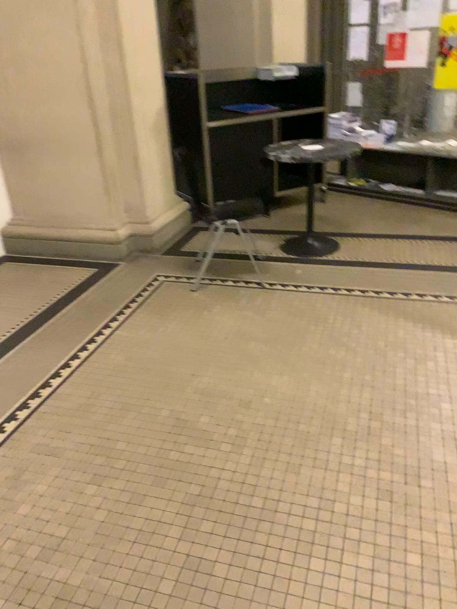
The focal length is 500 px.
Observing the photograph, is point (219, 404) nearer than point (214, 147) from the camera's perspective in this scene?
Yes

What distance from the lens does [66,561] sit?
4.99 feet

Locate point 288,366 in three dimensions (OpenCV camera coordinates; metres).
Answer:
(0.29, 0.33, 2.41)

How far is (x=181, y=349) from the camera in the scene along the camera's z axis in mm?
2596

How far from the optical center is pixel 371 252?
365 centimetres

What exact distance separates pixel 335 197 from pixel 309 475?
366 centimetres

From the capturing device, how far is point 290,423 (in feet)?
6.70

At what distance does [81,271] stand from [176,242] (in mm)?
805

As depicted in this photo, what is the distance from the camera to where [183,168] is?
474 centimetres

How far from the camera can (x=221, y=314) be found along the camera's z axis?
2928mm

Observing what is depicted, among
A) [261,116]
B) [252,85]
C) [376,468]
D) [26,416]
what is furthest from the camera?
[252,85]

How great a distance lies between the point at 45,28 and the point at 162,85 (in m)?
0.86

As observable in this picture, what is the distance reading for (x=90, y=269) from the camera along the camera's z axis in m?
3.68

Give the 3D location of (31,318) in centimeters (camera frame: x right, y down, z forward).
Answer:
(-117, 12, 300)

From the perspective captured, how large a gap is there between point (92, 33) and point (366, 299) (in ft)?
7.99

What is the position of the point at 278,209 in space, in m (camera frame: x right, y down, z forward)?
(0.48, -0.83, 4.73)

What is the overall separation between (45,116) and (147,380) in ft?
7.25

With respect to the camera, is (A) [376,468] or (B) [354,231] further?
(B) [354,231]

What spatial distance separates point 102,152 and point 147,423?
2.21 m

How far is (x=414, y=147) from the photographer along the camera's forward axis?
4.67 meters

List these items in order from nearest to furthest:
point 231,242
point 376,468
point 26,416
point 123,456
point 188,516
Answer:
point 188,516 → point 376,468 → point 123,456 → point 26,416 → point 231,242

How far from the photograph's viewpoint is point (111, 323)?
9.44 feet

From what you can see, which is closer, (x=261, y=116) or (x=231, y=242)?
(x=231, y=242)
